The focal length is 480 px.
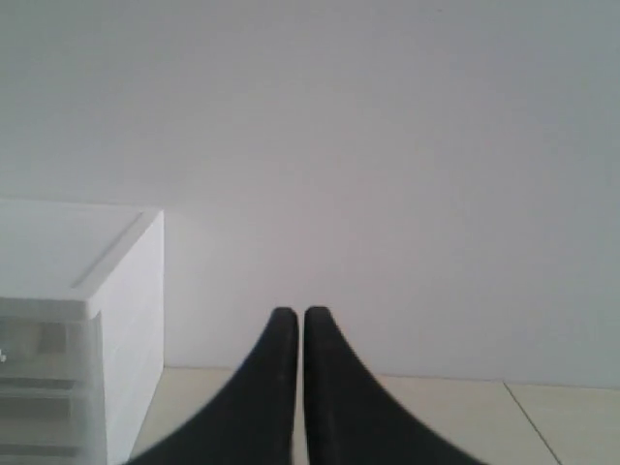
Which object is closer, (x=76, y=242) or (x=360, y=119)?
(x=76, y=242)

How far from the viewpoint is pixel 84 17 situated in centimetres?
53.5

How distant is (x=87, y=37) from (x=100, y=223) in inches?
8.26

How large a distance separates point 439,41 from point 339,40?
0.379 feet

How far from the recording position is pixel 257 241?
2.063ft

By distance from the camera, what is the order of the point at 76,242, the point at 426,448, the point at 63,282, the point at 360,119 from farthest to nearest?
the point at 360,119 > the point at 76,242 > the point at 63,282 > the point at 426,448

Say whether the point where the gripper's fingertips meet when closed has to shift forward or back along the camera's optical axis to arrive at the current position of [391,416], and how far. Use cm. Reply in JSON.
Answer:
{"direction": "back", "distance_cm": 4.8}

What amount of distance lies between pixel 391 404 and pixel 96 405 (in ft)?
1.412

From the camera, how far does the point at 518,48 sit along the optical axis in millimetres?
562

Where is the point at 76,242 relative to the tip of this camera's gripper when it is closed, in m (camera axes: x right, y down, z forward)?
(-0.238, 0.000, 0.374)

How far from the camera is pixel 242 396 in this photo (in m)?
0.076

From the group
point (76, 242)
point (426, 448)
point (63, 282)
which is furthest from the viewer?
point (76, 242)

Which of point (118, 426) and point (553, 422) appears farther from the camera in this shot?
point (553, 422)

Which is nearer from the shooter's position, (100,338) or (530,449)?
(100,338)

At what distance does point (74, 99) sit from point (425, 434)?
0.598m

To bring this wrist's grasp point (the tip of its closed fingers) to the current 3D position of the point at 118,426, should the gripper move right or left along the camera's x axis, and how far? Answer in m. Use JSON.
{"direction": "left", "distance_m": 0.186}

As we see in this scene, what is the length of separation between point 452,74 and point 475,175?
13.1 cm

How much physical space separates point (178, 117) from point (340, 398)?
542 millimetres

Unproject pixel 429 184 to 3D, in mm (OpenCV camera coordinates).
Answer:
(155, -35, 612)

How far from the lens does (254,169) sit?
59.7 centimetres

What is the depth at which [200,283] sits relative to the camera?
0.645m

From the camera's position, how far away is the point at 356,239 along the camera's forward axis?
63.3 centimetres

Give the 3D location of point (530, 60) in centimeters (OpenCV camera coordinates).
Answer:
(26.1, -17.8, 56.7)

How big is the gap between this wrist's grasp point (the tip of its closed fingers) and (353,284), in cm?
54.2

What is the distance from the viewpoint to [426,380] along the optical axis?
2.333 feet

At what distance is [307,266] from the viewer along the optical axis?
64.3cm

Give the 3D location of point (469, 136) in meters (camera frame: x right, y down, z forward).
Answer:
(0.199, -0.094, 0.594)
